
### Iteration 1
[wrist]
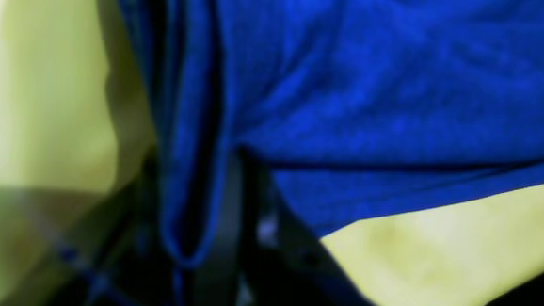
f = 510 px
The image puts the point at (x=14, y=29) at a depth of 0.115 meters.
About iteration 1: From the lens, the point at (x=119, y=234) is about 0.090 meters away.

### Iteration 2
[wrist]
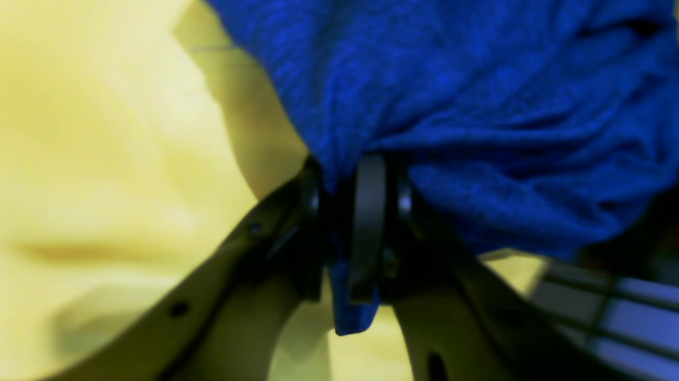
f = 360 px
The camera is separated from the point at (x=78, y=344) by 0.117 meters.
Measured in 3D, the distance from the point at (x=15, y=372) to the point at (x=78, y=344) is 0.016 meters.
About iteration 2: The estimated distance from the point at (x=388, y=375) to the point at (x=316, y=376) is 0.035 meters.
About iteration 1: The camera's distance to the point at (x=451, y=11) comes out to 0.224 meters.
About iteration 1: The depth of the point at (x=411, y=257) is 0.249 meters.
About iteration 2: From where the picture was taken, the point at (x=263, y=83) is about 0.139 meters away.
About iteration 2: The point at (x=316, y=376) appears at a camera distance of 0.152 meters.
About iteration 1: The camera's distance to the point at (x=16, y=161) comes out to 0.118 meters.
